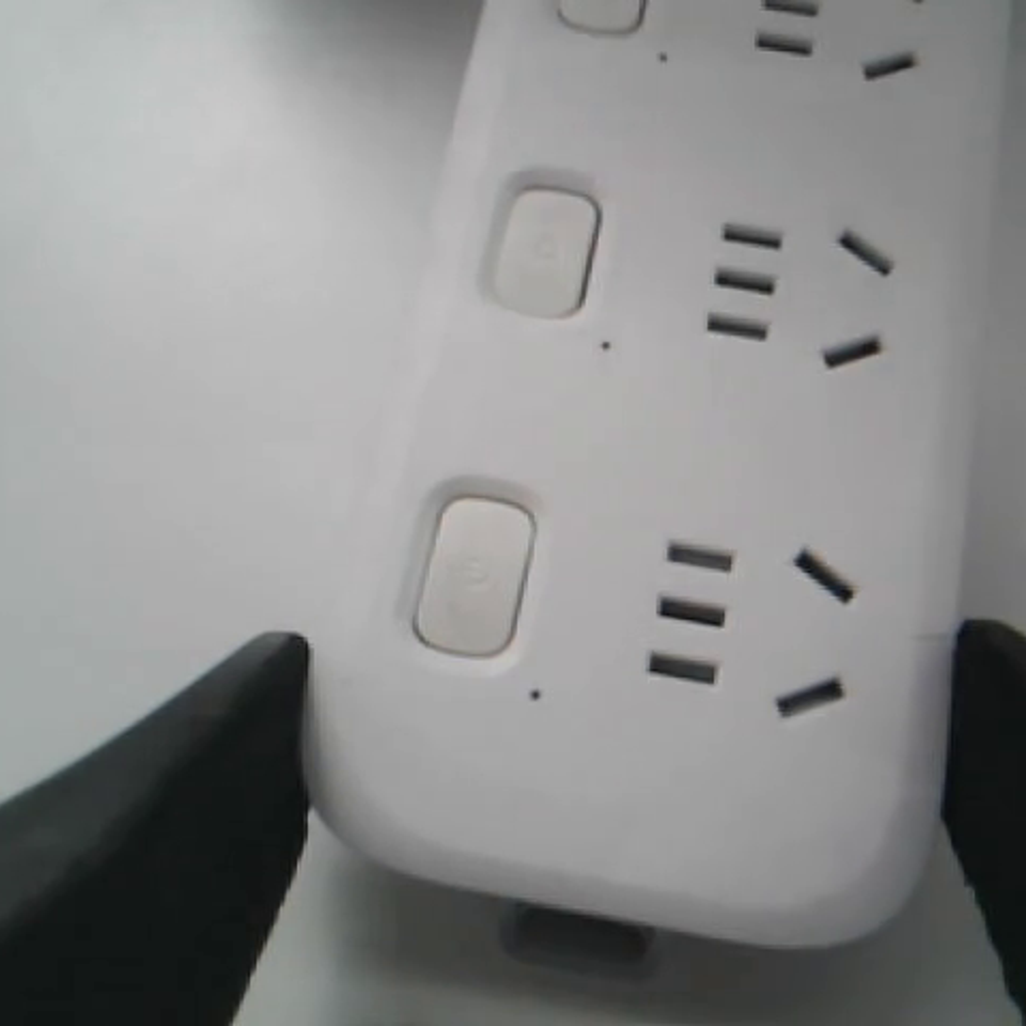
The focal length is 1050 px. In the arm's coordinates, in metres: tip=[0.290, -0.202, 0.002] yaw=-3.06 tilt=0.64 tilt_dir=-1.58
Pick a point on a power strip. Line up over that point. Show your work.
Power strip: pixel (633, 661)
Spot straight below the gripper: (632, 745)
Offset right in the picture: about -0.001 m
Offset up in the picture: about 0.008 m
Picture right, in the arm's axes = (cos(yaw), sin(yaw)) = (cos(-3.06), sin(-3.06)) = (-0.997, -0.082)
Picture up, in the arm's axes = (-sin(yaw), cos(yaw)) = (0.082, -0.997)
Move = offset right * picture right + offset up * picture up = -0.001 * (-0.997, -0.082) + 0.008 * (0.082, -0.997) = (0.002, -0.008) m
Target = tip + move = (0.290, -0.202) + (0.002, -0.008) = (0.292, -0.210) m
Length of the move = sqrt(0.002^2 + (-0.008)^2) = 0.008 m
Lined up before the move (within 0.02 m)? 0.008 < 0.02, so yes
